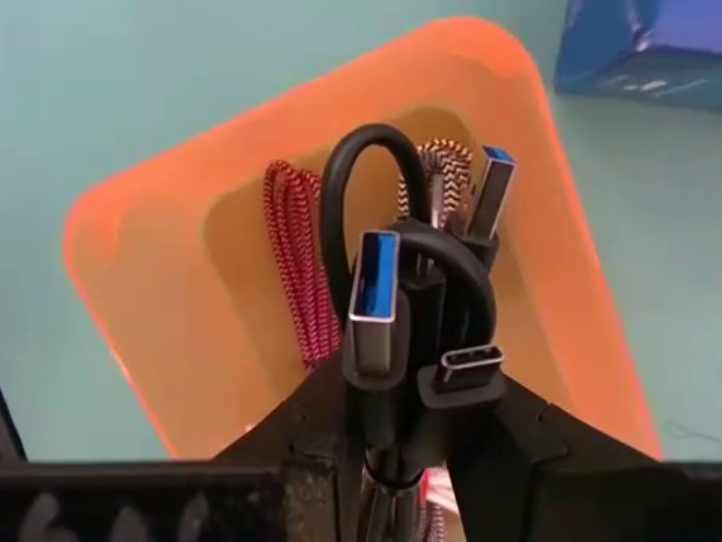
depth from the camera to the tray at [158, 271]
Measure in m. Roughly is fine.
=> Depth: 0.18 meters.
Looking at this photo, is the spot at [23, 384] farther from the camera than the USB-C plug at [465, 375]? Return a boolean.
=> True
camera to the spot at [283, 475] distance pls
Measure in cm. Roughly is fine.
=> The depth is 3 centimeters.
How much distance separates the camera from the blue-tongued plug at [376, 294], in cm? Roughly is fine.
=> The depth is 8 centimeters.
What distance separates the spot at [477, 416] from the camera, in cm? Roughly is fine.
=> Its depth is about 7 centimeters.
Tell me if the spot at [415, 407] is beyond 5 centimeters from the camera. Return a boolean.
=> True
